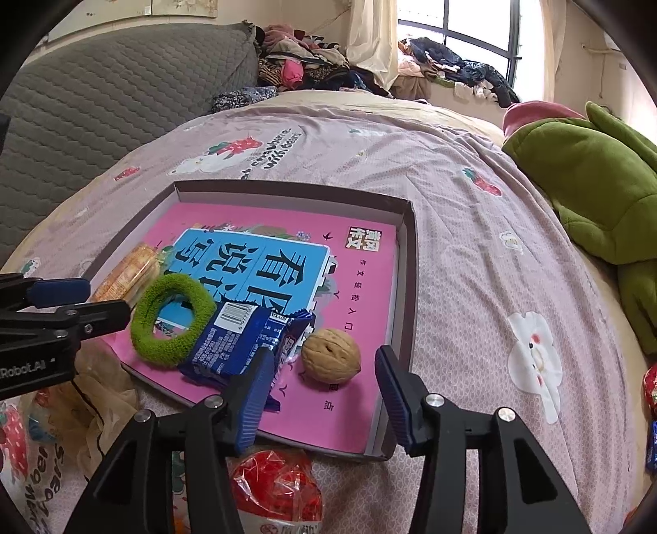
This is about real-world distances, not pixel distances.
Can you measure the spot at [275, 446] to the spot at [404, 279]?
14.4 centimeters.
From where the camera sits, does the spot at [111, 338] lie nearer than the spot at [436, 219]? Write 1 for yes and 0 for no.
1
am i right that the spot at [279, 481] is further from camera than the blue snack packet at [242, 341]
Write 1 for yes and 0 for no. It may not be in the frame, in which case answer 'none'.
0
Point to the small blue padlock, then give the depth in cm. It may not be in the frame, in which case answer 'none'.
none
